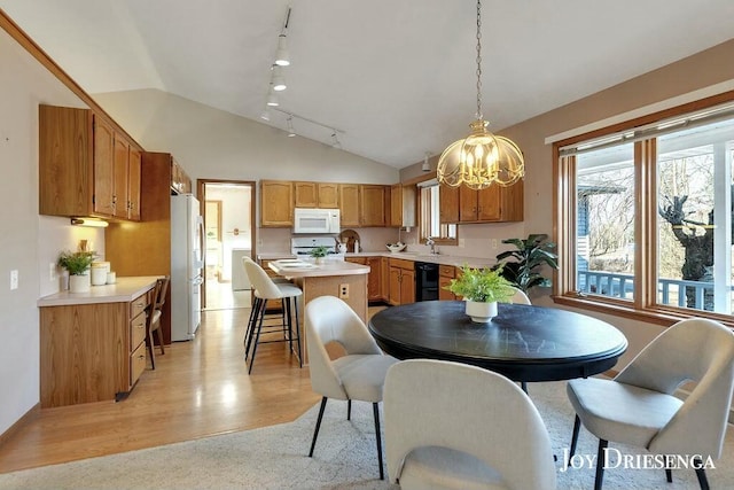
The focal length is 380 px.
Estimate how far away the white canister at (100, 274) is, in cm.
328.1
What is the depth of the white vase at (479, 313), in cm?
188.4
